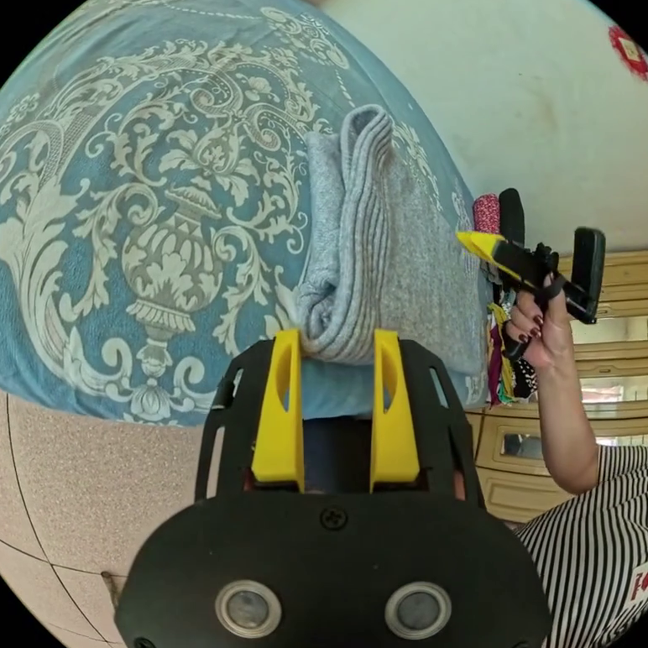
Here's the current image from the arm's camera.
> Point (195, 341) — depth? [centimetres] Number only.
15.3
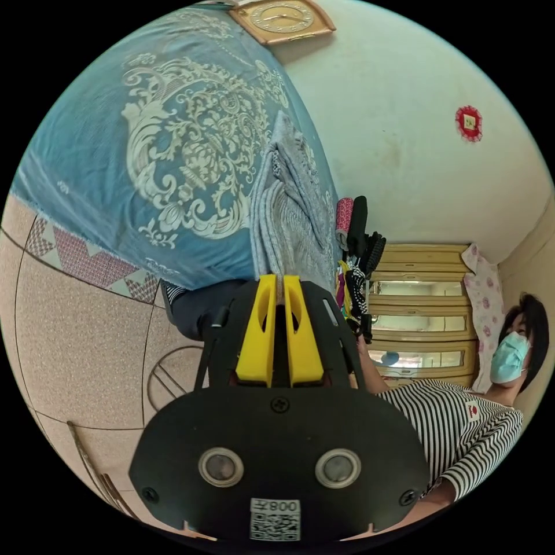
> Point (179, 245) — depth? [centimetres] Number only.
21.3
